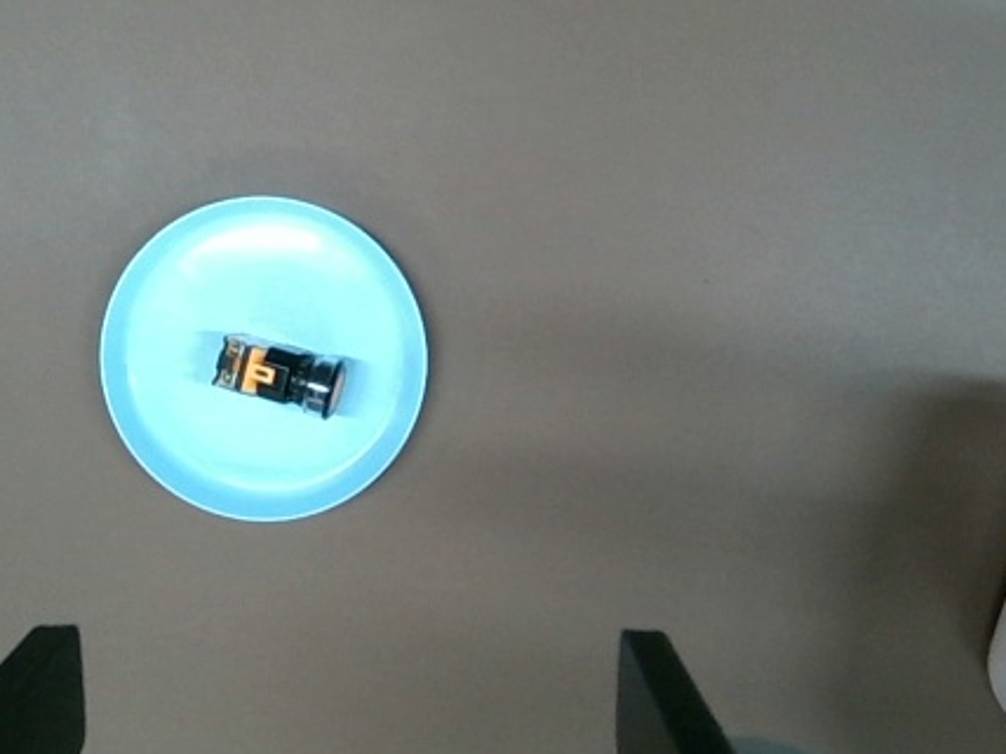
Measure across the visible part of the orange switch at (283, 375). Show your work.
Physical size ≈ 6.9 cm
Endpoints: (218, 357), (338, 390)
Size in the image = √((338 − 218)² + (390 − 357)²) = 124 px
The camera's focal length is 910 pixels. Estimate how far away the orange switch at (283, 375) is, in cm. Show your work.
Depth = focal length × physical size ÷ size in the image = 910 × 6.9 ÷ 124 = 50.6 cm
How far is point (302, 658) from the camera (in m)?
0.553
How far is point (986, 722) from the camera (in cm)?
55.3
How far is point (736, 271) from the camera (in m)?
0.529
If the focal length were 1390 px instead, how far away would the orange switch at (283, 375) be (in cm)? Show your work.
Depth = focal length × physical size ÷ size in the image = 1390 × 6.9 ÷ 124 = 77.3 cm
